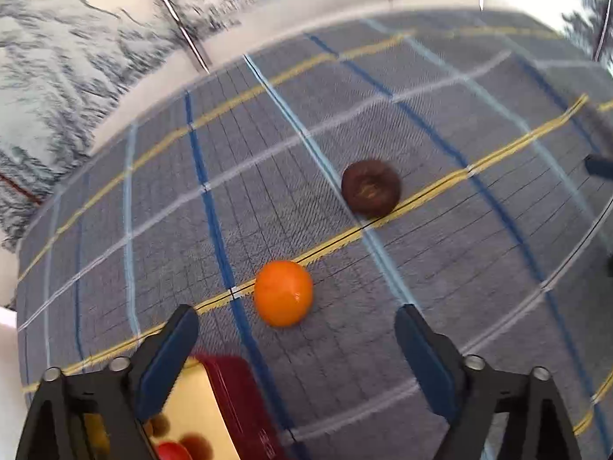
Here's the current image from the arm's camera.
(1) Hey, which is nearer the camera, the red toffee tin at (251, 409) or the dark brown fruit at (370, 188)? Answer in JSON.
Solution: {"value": "red toffee tin"}
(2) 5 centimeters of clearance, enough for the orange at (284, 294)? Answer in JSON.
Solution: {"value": true}
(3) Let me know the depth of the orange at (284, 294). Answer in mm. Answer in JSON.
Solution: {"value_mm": 143}
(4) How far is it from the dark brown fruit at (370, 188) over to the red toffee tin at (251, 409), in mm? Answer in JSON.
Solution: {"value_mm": 151}
